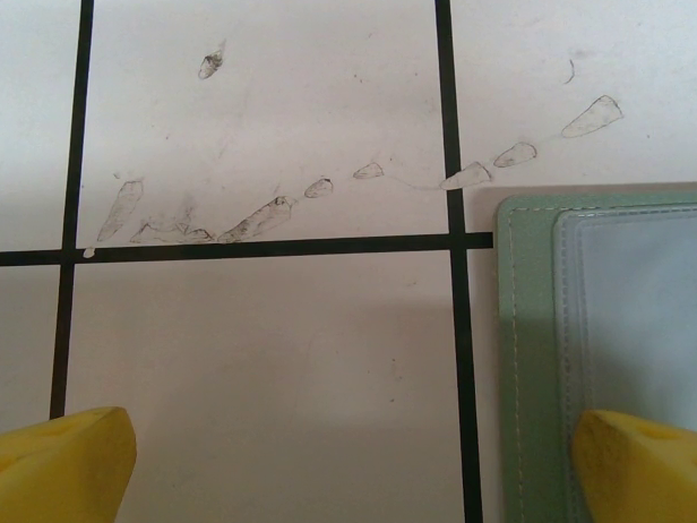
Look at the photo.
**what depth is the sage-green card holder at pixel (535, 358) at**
Around 4.0 in.

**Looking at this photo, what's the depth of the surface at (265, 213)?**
Around 4.4 in.

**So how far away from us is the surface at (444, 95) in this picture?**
Around 4.5 in.

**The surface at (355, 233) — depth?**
Around 4.3 in.

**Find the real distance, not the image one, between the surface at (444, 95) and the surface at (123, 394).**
Around 4.3 in.

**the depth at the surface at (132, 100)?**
Around 4.8 in.

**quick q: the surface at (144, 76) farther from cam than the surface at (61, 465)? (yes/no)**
Yes.

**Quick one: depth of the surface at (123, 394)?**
Around 4.3 in.

